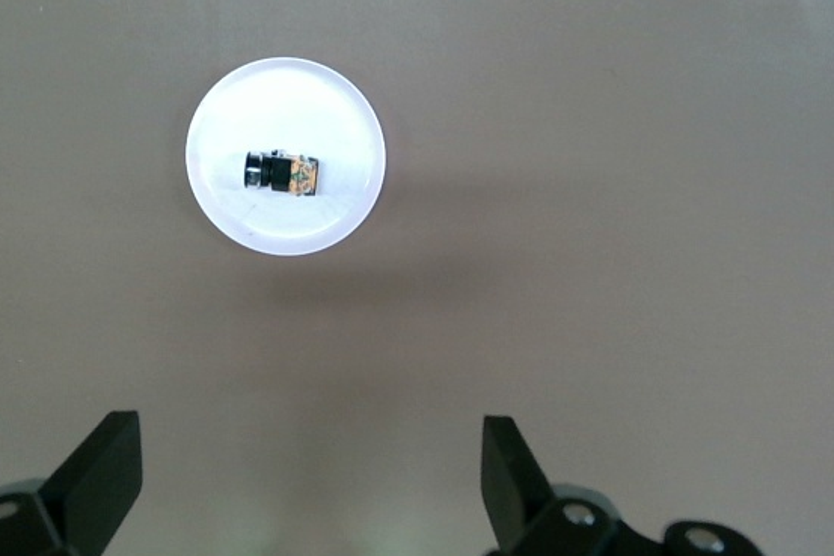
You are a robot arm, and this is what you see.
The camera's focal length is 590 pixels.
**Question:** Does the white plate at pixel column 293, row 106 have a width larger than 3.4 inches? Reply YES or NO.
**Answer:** YES.

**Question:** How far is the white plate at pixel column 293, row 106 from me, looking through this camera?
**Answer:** 22 inches.

